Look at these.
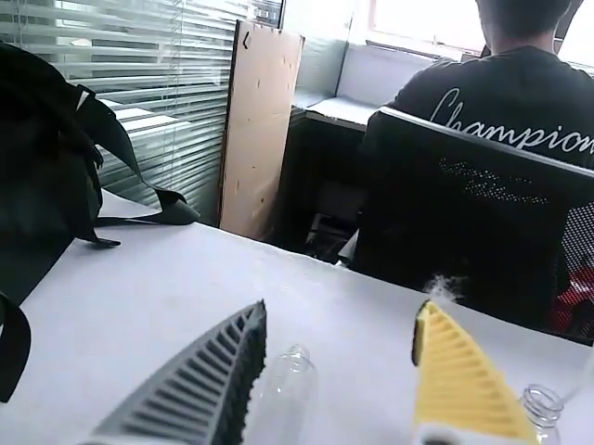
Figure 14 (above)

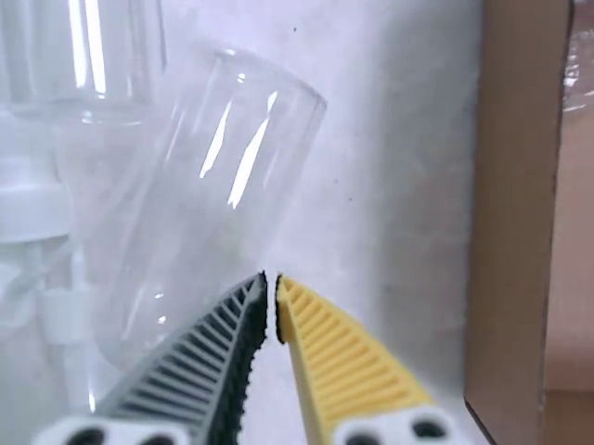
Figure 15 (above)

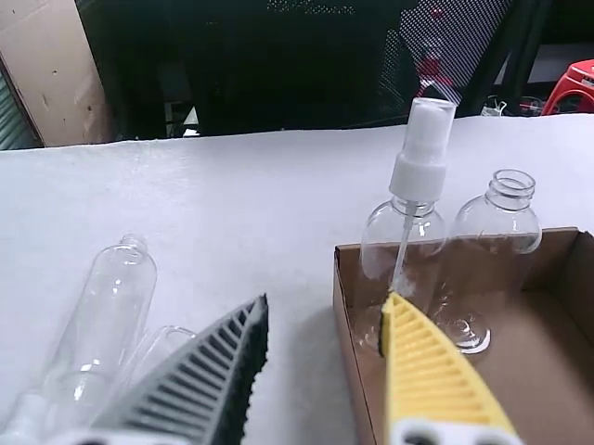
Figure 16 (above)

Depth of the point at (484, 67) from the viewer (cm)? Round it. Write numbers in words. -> fifty-eight centimetres
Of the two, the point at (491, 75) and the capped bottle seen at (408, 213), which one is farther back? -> the point at (491, 75)
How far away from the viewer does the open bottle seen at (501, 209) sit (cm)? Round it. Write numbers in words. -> twenty centimetres
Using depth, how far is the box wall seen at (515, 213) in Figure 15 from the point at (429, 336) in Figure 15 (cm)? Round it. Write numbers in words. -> six centimetres
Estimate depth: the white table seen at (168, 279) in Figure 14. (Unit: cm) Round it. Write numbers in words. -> forty-four centimetres
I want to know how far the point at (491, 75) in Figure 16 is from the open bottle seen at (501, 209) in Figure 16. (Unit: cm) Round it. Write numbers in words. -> forty-six centimetres
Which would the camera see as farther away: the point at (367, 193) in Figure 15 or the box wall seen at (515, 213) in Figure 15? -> the point at (367, 193) in Figure 15
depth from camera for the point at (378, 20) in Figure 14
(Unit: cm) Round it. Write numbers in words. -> one hundred ninety-four centimetres
